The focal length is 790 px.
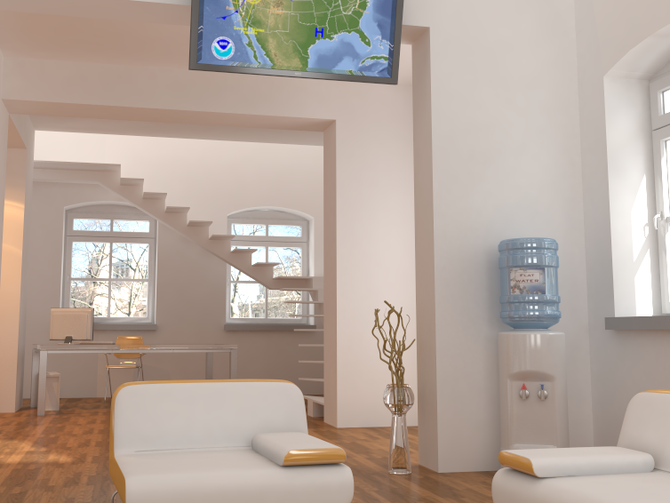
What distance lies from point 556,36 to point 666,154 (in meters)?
1.14

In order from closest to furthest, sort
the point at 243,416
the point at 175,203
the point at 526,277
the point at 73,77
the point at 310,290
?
the point at 243,416
the point at 526,277
the point at 73,77
the point at 310,290
the point at 175,203

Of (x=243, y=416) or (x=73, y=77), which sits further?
(x=73, y=77)

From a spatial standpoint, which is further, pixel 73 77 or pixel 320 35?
pixel 73 77

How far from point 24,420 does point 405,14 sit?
5.48 metres

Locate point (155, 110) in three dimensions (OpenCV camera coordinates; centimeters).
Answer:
(-172, -134, 742)

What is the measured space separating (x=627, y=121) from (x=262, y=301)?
890 centimetres

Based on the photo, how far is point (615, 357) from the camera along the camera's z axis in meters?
5.24

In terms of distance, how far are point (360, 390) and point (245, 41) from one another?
3825 millimetres

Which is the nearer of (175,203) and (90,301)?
(175,203)

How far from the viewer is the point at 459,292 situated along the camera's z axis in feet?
17.4

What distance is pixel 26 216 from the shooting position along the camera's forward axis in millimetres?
9053

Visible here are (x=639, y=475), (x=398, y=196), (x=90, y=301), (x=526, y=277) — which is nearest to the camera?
(x=639, y=475)

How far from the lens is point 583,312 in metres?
5.54

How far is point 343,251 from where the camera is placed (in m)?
7.69

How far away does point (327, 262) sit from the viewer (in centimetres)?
800

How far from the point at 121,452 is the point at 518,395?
2573 mm

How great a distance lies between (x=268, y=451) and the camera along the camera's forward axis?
11.0ft

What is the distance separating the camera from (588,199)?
18.2ft

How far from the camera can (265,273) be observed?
1079cm

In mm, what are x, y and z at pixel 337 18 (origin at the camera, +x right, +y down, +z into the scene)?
(14, -1520, 5107)

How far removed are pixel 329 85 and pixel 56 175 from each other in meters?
4.36

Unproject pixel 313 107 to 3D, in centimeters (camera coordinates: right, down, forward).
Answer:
(-22, -142, 776)
